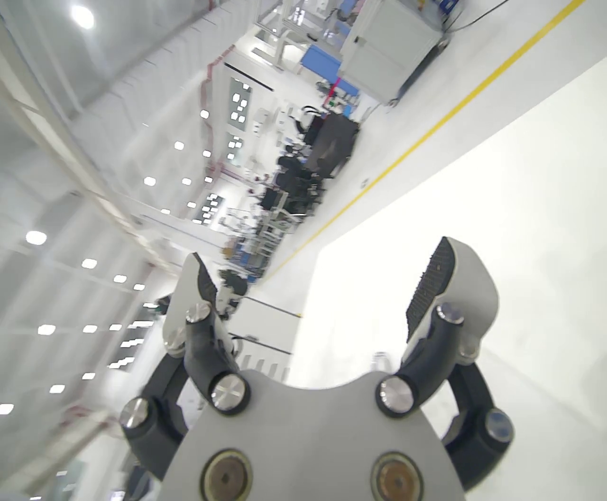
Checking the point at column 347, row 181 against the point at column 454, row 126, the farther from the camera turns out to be the point at column 347, row 181.
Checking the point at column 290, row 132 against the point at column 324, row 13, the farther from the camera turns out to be the point at column 290, row 132.
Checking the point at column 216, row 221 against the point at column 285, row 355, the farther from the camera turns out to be the point at column 216, row 221.
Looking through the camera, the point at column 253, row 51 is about 6.24 m away.
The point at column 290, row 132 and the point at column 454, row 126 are 3.12 m apart.
